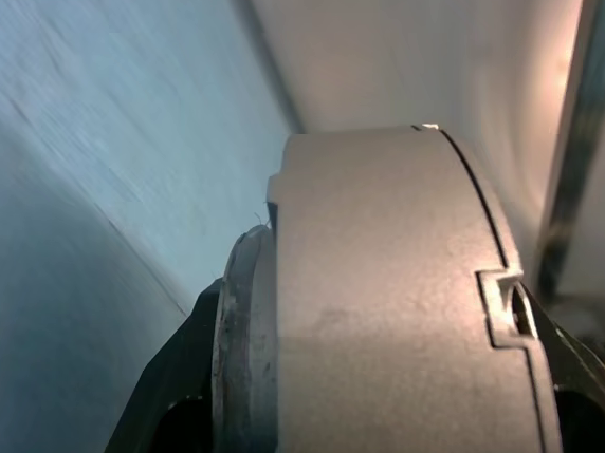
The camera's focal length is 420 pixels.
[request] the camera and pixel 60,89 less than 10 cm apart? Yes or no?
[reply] no
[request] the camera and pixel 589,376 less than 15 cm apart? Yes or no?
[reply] yes
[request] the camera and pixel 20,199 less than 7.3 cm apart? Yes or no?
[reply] no
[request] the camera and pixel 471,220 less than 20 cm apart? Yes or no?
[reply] yes
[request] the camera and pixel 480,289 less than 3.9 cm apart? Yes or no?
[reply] no
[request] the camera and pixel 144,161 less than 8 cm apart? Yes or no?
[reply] no
